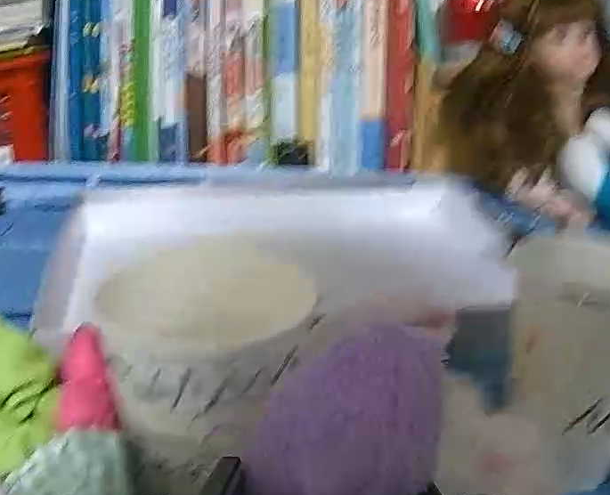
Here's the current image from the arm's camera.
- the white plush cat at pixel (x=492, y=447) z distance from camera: 22.0 cm
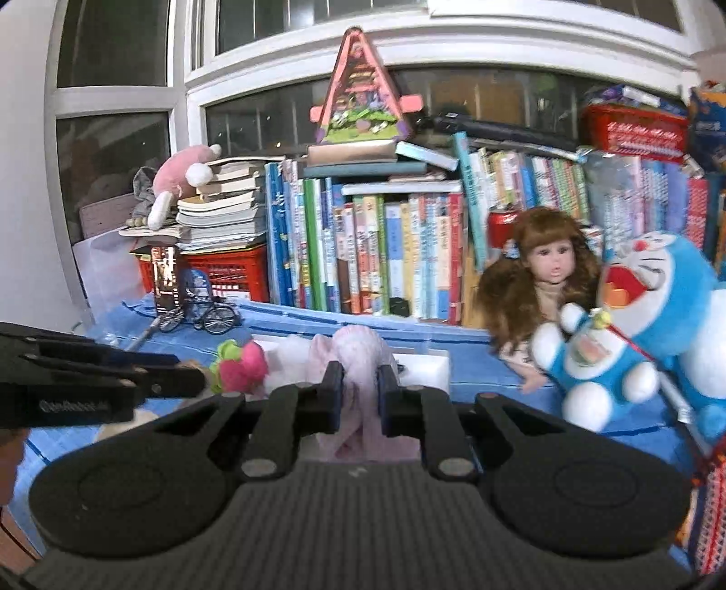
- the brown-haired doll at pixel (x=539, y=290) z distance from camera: 42.2 cm
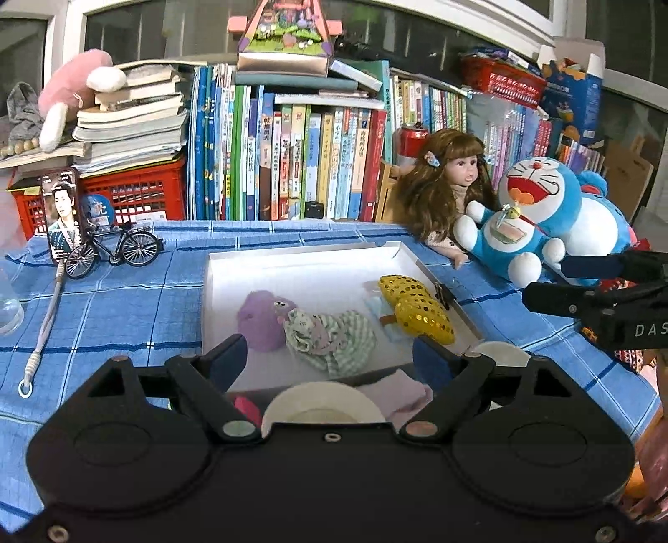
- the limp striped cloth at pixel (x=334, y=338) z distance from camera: 29.5 cm
